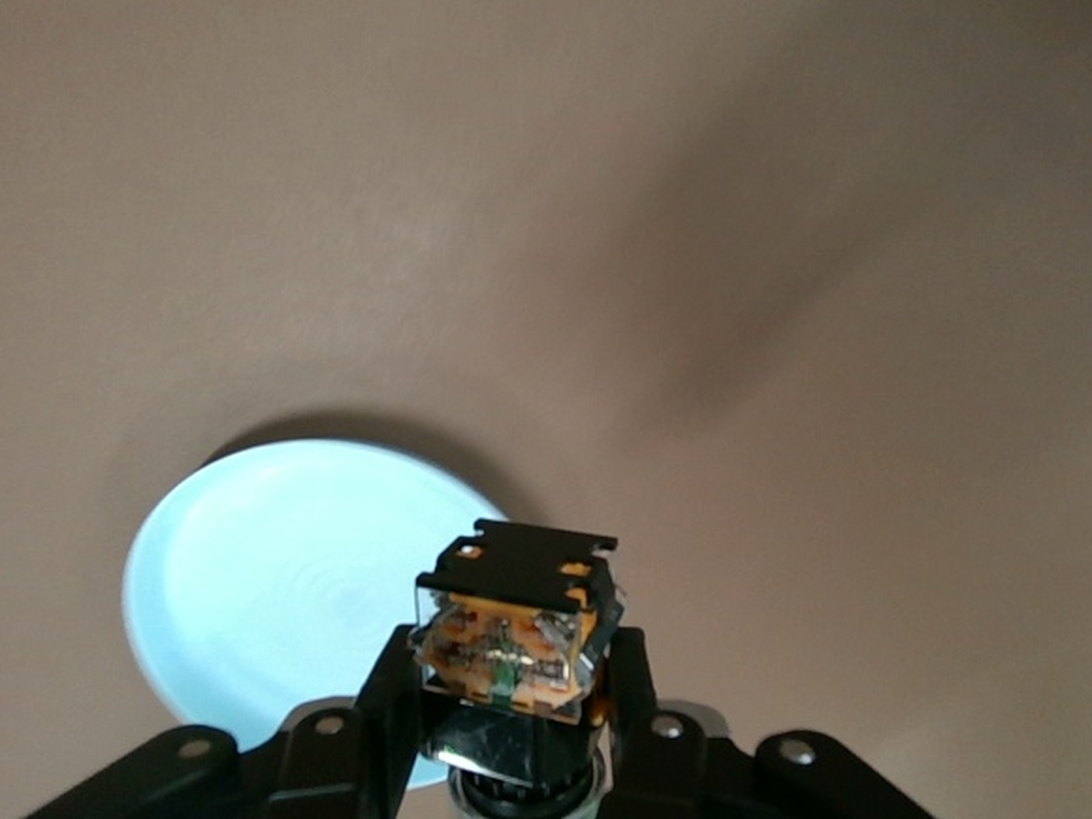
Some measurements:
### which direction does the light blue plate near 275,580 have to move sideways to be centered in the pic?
Right

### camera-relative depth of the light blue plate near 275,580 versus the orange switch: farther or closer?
Farther

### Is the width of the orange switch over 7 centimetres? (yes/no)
No

